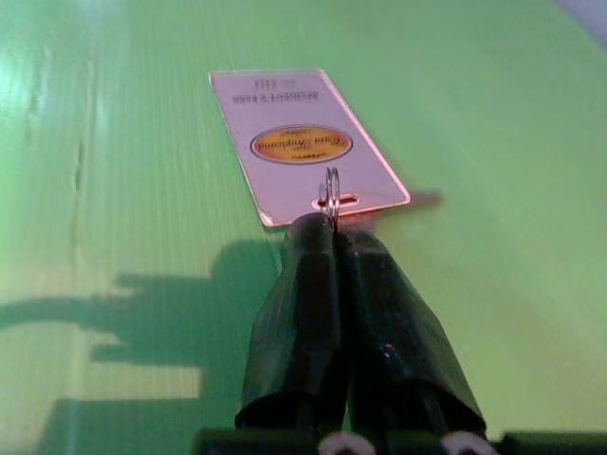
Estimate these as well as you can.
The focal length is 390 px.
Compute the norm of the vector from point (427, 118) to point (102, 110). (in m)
~0.141 m.

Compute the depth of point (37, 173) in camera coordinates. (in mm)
~133 mm.

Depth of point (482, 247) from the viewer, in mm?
~140 mm.

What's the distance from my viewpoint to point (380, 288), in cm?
~6.7 cm.

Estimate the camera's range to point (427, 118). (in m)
~0.179 m.

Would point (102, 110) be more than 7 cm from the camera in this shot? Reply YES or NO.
YES.

